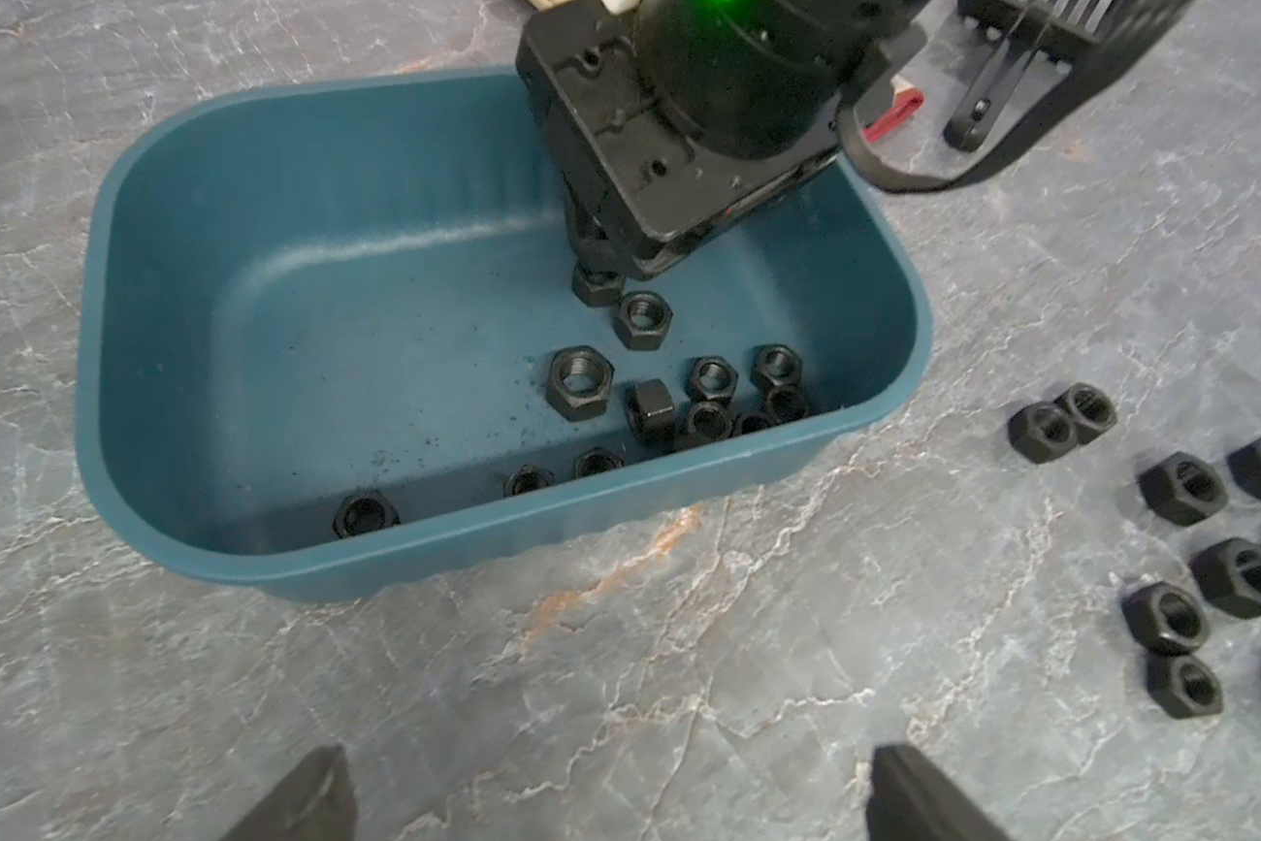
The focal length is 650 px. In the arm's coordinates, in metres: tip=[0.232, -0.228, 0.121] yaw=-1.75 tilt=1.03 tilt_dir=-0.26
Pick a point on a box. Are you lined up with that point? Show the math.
Box: at (411, 361)
Going straight down, the gripper lands at: (552, 813)
Offset right in the image ≈ -0.059 m
Offset up in the image ≈ 0.142 m
Image right, in the arm's axes = (cos(yaw), sin(yaw)) = (cos(-1.75), sin(-1.75)) = (-0.178, -0.984)
Image up, in the arm's axes = (-sin(yaw), cos(yaw)) = (0.984, -0.178)
Move = offset right · image right + offset up · image up = -0.059 · (-0.178, -0.984) + 0.142 · (0.984, -0.178) = (0.150, 0.033) m
New position = tip + move = (0.232, -0.228) + (0.150, 0.033) = (0.382, -0.195) m
Distance to move = √(0.150² + 0.033²) = 0.154 m
Lined up (within 0.02 m)? 0.154 ≥ 0.02, so no
